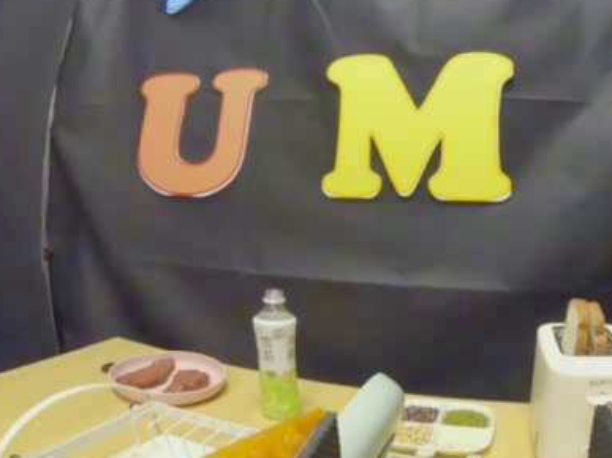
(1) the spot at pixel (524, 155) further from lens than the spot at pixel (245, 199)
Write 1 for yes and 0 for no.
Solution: 0
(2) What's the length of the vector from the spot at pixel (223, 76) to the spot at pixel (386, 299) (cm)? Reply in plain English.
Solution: Around 43.7 centimetres.
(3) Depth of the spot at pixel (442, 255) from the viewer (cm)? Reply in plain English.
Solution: Roughly 60.2 centimetres.
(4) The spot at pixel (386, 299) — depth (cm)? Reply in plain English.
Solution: The spot at pixel (386, 299) sits about 63.7 centimetres away.
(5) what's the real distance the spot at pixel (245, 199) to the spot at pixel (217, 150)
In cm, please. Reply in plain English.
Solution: Estimated: 9.7 centimetres.
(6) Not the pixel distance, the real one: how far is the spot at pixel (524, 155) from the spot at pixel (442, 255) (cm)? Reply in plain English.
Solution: 17.0 centimetres or so.
